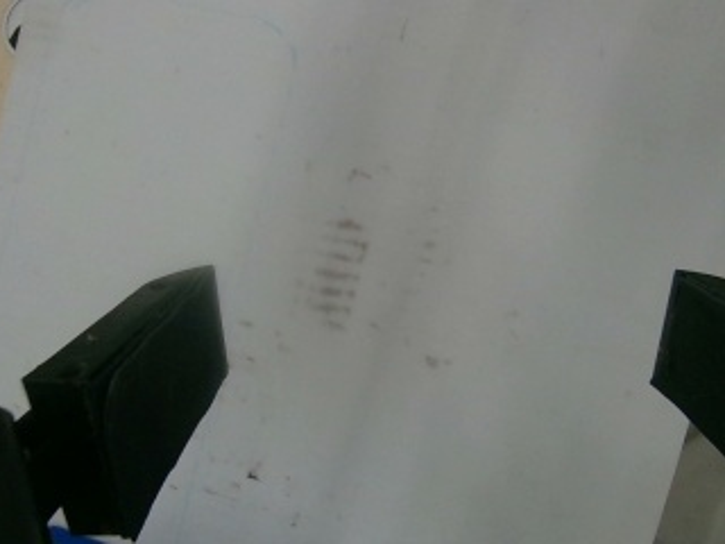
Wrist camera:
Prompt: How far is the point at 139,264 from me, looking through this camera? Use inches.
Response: Around 13.6 inches

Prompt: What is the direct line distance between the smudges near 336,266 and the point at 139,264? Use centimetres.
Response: Around 13.8 centimetres

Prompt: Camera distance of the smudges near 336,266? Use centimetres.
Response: Around 32.3 centimetres

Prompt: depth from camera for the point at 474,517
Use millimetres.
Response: Around 309 millimetres

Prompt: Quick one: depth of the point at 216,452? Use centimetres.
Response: Around 33.6 centimetres

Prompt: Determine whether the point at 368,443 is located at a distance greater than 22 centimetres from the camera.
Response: Yes

